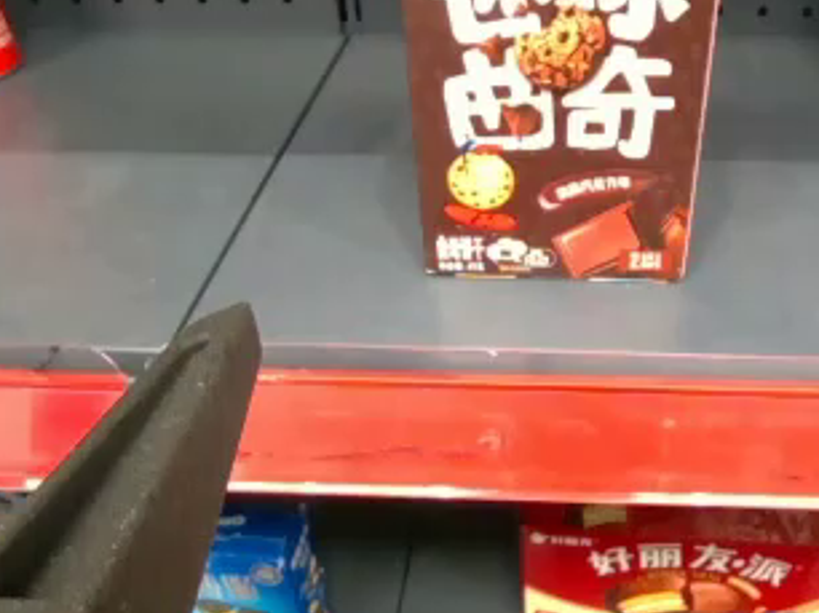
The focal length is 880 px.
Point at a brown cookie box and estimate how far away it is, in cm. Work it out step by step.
Pixel: (563, 70)
Edge pixels: (410, 81), (705, 81)
Size in pixels = 705 - 410 = 295 px
Physical size ~ 8.8 cm
Depth = focal length * physical size / size in pixels = 880 * 8.8 / 295 = 26.3 cm
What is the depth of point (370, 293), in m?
0.304
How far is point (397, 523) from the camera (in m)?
0.723
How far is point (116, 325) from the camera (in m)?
0.291
